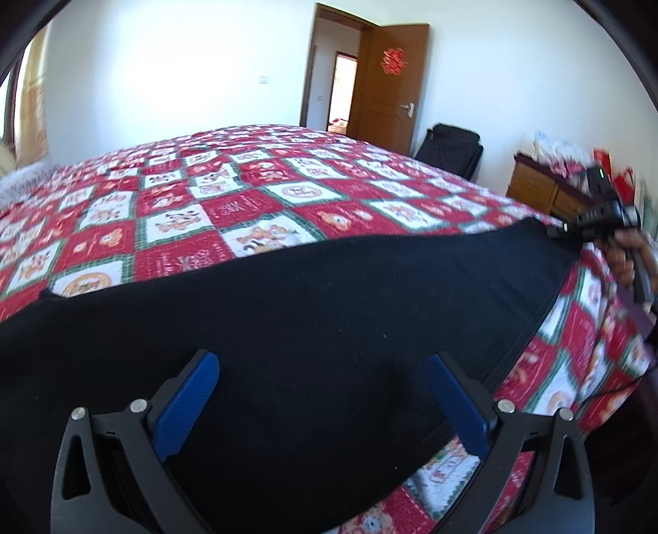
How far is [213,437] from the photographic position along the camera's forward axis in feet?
0.28

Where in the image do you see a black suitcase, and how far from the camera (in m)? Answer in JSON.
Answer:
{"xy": [450, 150], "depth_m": 1.833}

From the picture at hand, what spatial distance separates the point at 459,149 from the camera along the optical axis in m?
1.77

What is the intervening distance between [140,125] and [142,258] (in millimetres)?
2221

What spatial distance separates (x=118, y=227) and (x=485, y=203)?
0.61 meters

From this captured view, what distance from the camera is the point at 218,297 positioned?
5.24 inches

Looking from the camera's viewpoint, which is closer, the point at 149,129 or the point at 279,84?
the point at 149,129

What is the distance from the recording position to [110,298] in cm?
10.9

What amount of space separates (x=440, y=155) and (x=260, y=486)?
8.118 ft

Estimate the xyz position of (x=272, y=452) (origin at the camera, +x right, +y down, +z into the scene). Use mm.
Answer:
(-20, 71, 85)

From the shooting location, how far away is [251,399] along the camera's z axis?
100 millimetres

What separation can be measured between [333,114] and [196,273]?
16.187 feet

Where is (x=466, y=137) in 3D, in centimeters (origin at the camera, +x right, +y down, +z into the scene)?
(130.8, -129.2, 173.0)

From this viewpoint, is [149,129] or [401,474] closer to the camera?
[401,474]

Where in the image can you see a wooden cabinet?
[539, 191]

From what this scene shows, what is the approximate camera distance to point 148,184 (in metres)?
0.35

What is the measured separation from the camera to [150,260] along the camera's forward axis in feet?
0.58

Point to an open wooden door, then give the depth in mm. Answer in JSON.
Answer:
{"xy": [391, 86], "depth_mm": 2029}

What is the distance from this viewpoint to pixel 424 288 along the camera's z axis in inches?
6.85

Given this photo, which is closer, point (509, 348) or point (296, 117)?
point (509, 348)
